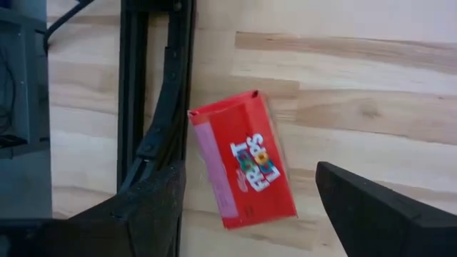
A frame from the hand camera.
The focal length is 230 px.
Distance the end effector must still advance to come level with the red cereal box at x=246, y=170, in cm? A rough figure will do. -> The forward offset of the red cereal box at x=246, y=170 from the gripper's fingertips along the approach axis is 1 cm.
